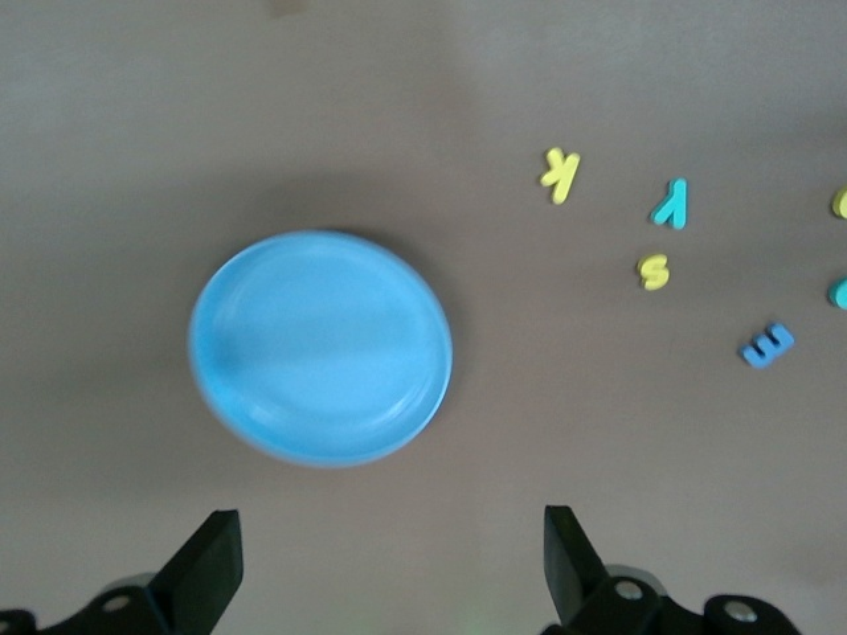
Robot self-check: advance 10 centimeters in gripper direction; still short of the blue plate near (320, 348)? yes
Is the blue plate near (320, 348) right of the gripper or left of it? left
